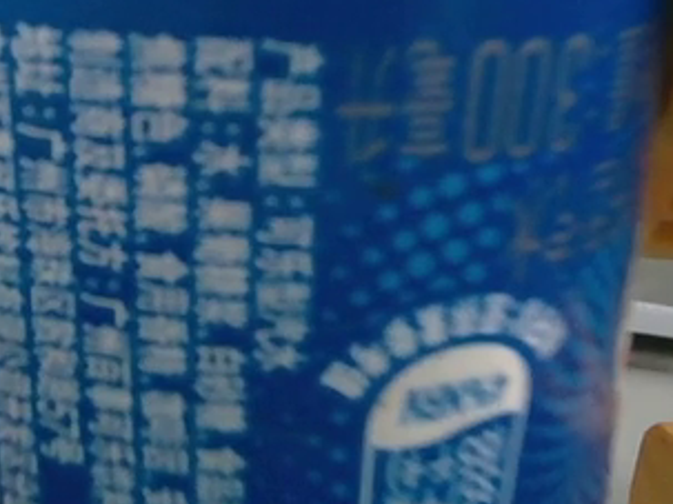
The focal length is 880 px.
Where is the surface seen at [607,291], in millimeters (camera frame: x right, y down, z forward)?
(16, 2, 53)

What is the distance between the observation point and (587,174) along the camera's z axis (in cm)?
4.7

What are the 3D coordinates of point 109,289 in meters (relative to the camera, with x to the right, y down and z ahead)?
(-0.011, 0.002, 0.044)

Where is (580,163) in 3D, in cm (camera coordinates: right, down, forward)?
(1.3, -0.5, 4.7)

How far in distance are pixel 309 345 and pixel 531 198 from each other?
0.014 m

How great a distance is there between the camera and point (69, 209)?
0.042m

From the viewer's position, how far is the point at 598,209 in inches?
1.93

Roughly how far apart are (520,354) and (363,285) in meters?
0.011

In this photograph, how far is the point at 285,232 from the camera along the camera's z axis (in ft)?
0.141

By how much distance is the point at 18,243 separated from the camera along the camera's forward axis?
4.4cm

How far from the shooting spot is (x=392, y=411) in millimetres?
46

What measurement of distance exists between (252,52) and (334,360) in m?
0.016

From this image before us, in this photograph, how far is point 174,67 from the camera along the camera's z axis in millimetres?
40

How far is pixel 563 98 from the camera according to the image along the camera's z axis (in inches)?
1.75

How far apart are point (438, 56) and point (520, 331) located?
0.016m

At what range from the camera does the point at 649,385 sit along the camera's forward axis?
85.4cm
